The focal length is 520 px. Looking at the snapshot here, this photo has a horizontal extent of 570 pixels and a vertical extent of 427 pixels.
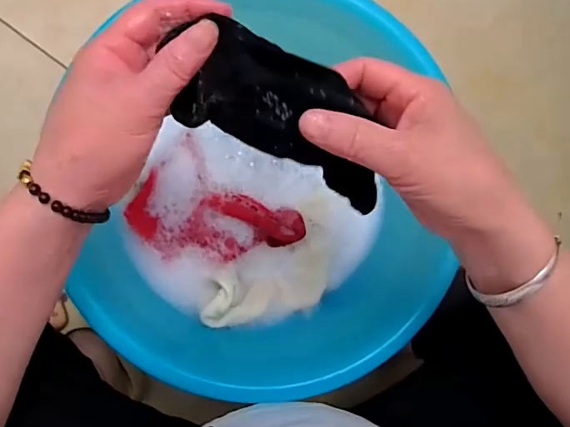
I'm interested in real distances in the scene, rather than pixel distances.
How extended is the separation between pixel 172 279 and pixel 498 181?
0.342 meters

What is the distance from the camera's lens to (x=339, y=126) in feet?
0.815

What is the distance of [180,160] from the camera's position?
0.503 metres

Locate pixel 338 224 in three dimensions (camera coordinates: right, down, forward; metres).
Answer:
(0.055, 0.012, 0.530)

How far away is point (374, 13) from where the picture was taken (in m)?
0.412

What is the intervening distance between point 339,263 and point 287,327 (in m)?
0.086

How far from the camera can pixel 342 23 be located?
414 millimetres

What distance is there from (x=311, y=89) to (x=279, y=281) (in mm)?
302

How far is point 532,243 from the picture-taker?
0.821ft

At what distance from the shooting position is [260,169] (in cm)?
51.3

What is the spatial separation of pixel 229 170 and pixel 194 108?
255mm

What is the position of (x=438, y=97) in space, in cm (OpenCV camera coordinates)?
(8.1, -5.9, 25.6)

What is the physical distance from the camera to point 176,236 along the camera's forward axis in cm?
49.4

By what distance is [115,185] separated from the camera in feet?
0.809

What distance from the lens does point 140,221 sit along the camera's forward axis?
49.2 cm

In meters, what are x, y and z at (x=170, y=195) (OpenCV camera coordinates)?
(-0.112, -0.017, 0.498)
